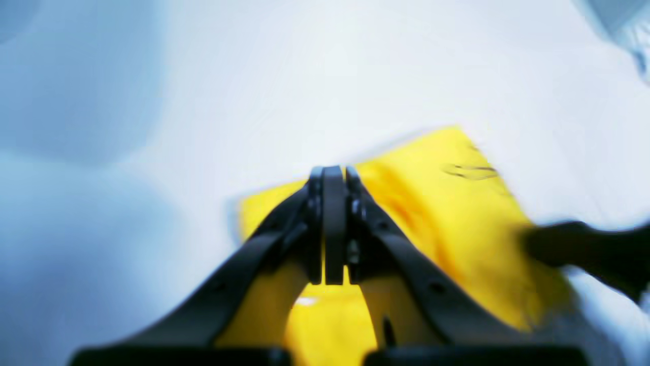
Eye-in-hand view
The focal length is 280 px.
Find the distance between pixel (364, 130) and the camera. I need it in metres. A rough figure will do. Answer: About 0.27 m.
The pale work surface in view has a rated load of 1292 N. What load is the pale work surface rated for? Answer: 1292 N
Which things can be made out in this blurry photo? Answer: Yellow cloth, pale surface, black gripper fingers, dark object at right, bluish-grey shapes at left
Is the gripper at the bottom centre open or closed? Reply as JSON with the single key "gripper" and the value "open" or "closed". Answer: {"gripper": "closed"}
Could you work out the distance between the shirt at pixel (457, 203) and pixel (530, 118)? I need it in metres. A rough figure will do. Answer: About 0.16 m.
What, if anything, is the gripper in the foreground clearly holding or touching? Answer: Nothing clearly; contact can't be confirmed
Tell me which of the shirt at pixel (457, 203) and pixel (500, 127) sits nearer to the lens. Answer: The shirt at pixel (457, 203).
